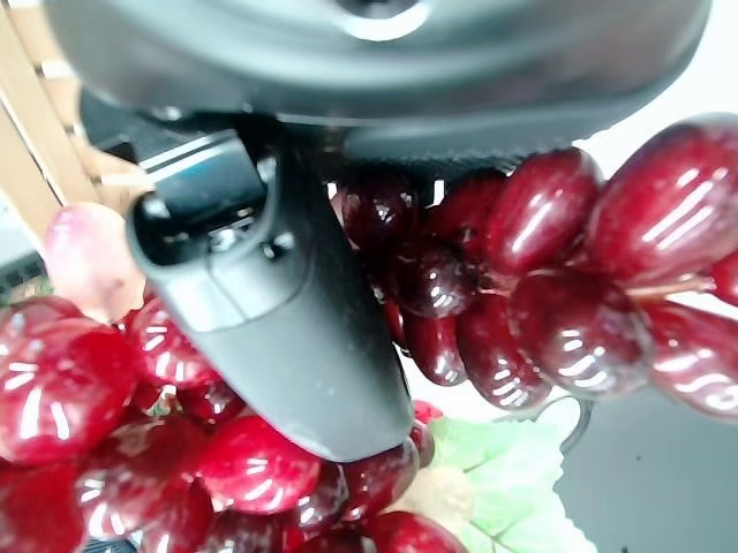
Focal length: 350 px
What depth does the camera see the spot at <298, 191> at? 0.062 metres, roughly.
Need depth of the spot at <503, 351> from the camera. Looks like 0.088 metres.
Camera distance of the spot at <507, 259>? Its depth is about 0.086 metres.
How far are the spot at <298, 191> and the spot at <166, 476> from each other? 0.078 metres
